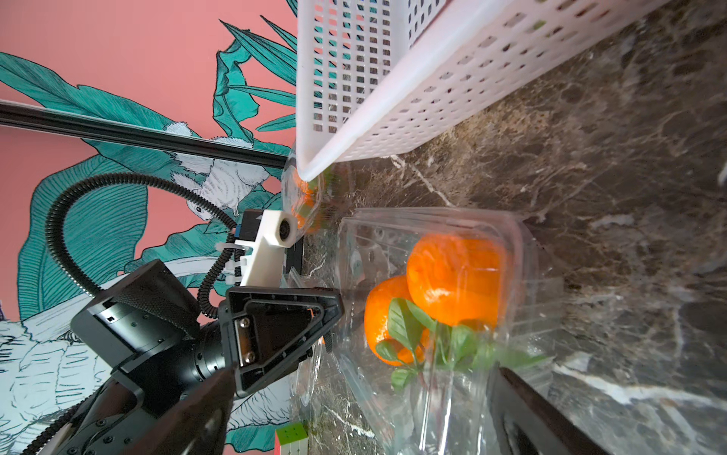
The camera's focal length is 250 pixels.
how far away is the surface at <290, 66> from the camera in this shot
46.1cm

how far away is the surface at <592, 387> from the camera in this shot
12.7cm

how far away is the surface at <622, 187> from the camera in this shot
12.1cm

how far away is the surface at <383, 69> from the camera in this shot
26.2cm

